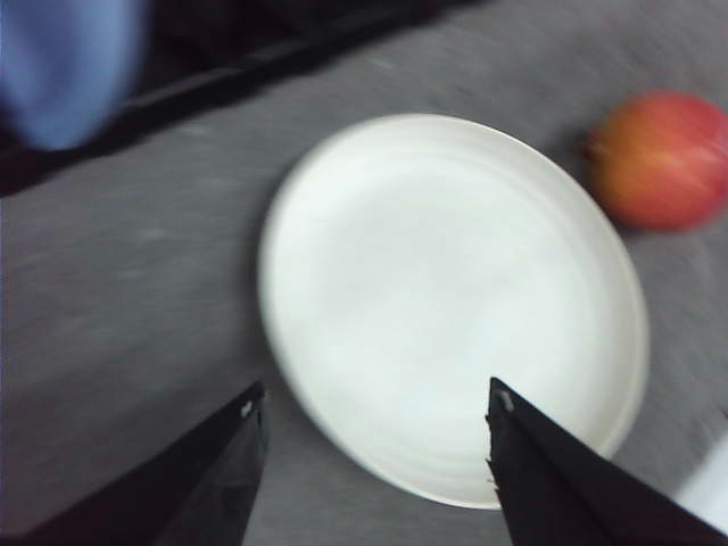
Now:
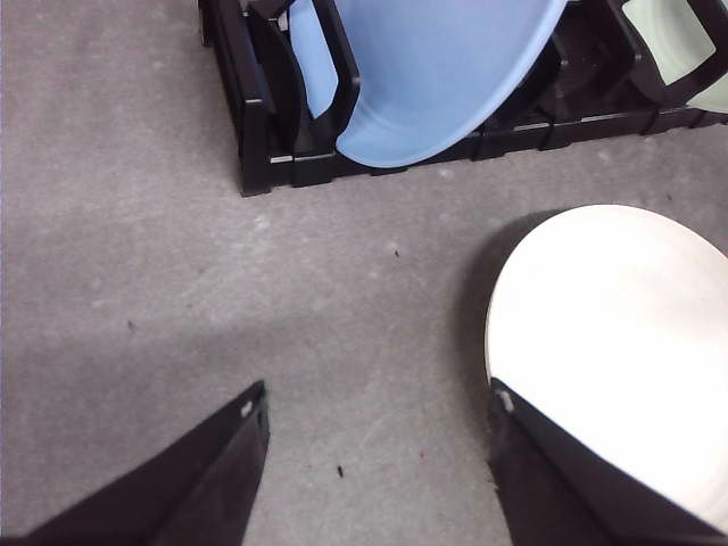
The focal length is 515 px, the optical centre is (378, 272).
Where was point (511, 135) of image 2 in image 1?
[264, 69]
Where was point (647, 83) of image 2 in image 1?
out of view
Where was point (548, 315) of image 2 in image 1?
[351, 262]
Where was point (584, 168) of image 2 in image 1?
[368, 86]
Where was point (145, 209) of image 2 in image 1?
out of view
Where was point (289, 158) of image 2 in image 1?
out of view
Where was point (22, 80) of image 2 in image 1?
out of view
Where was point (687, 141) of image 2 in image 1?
[480, 27]
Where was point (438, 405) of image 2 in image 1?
hidden
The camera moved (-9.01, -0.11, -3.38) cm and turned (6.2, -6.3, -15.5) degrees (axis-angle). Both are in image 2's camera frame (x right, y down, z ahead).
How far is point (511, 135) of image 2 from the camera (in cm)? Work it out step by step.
In image 1: (264, 69)
Lens distortion: small
Without the rotation = (264, 69) rotated by (-6.2, 6.3, 15.5) degrees = (373, 118)
Shift in x = 373 − 511 = -138 px
Pixels from centre = 373 − 378 = -5 px
Depth = (focal length × move right − pixels from centre × move ahead) ÷ shift = (515 × (-9.01) − (-5) × (-3.38)) ÷ (-138) = (-4640.15 − 16.9) ÷ (-138) = -4657.05 ÷ (-138) = 33.7 cm
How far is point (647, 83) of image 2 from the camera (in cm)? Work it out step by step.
In image 1: out of view, so can't triangulate
Depth by eye ≈ 38.4 cm
